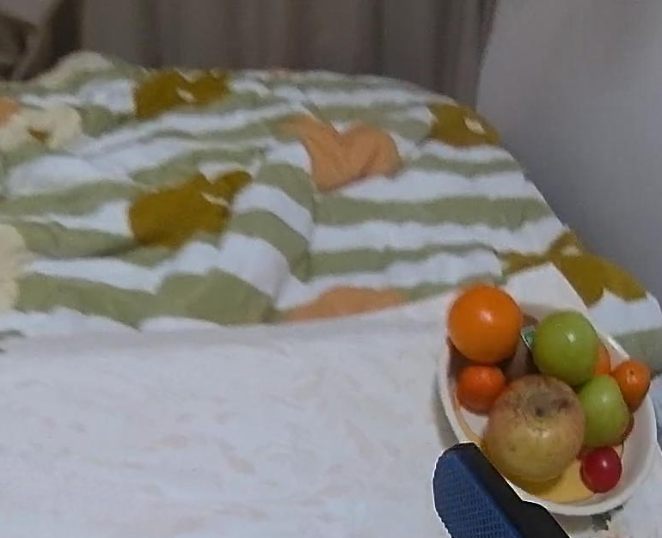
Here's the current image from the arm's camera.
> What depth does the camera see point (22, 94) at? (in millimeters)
About 1024 millimeters
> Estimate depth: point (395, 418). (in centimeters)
About 38 centimeters
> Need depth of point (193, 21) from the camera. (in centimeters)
About 128 centimeters
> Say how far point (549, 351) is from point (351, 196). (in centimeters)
About 61 centimeters
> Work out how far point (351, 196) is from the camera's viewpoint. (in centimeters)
About 93 centimeters
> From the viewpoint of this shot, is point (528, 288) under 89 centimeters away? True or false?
True
